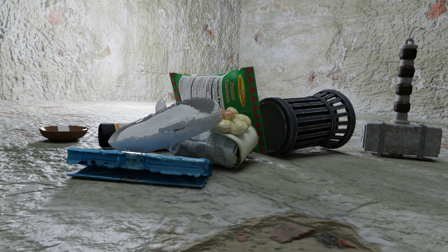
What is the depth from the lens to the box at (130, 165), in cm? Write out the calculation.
Opposite edges: (66, 161), (211, 174)
Real size across the line of sight ≈ 24.6 cm
Size in the image = √((211 - 66)² + (174 - 161)²) = 146 px
Focal length ≈ 320 px
Depth = focal length · real size / size in the image = 320 · 24.6 / 146 = 53.9 cm
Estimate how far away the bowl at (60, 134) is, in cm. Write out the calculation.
Opposite edges: (39, 131), (87, 131)
Real size across the line of sight ≈ 12.6 cm
Size in the image = 87 - 39 = 48 px
Depth = focal length · real size / size in the image = 320 · 12.6 / 48 = 84.0 cm
